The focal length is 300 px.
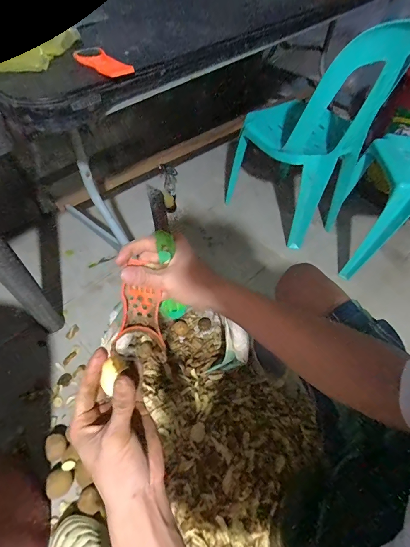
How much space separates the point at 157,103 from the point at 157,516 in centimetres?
147.0

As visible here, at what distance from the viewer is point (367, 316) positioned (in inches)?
19.38

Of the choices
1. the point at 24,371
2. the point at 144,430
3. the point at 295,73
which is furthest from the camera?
the point at 295,73

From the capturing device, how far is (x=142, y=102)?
4.417 ft

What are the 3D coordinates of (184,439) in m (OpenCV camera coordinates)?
(-0.052, 0.412, 0.742)

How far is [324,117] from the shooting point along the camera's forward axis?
3.710ft

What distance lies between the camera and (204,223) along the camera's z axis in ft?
4.27

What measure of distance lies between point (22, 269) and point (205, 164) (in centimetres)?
109.1

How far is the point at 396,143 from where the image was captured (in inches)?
40.96

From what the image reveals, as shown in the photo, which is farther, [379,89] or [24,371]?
[24,371]

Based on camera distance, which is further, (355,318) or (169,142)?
(169,142)

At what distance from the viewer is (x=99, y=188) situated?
1.20 metres

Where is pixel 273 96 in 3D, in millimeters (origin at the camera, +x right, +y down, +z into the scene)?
(467, -1200, 2023)

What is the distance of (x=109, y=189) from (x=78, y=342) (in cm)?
75.4

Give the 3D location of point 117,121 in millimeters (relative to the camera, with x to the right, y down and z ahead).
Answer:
(-382, -665, 1307)

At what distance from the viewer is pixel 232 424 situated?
0.73 meters

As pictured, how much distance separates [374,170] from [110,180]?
3.757 feet

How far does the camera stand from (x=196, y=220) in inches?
51.22

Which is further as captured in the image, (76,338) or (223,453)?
(76,338)

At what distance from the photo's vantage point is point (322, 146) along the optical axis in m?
1.11

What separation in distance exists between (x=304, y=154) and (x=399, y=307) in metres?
0.69

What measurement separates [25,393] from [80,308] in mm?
313

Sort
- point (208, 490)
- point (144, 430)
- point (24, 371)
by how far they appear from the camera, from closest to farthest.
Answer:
point (144, 430), point (208, 490), point (24, 371)
